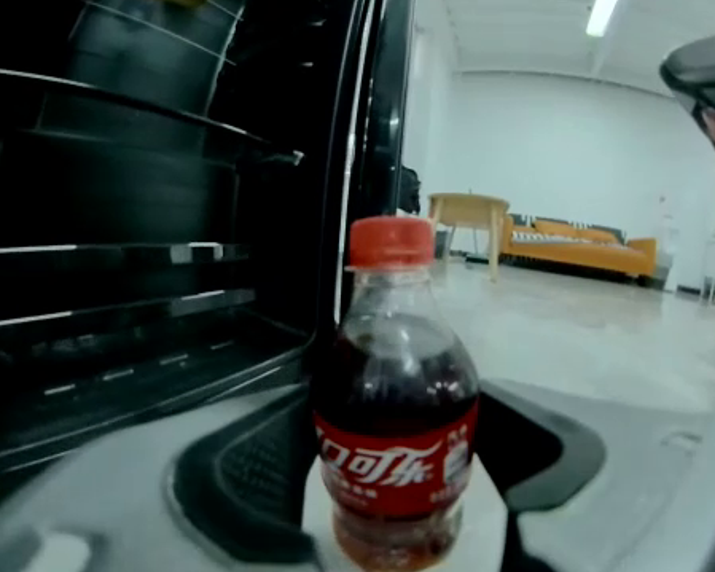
direct distance the surface at 349,169–the soda bottle at pixel 395,411	22.4 cm
direct distance the surface at 504,322–the surface at 382,321	57.6 cm
direct distance the surface at 526,120–the surface at 535,273	211.8 cm
direct distance the surface at 233,193–the surface at 193,383	26.1 cm
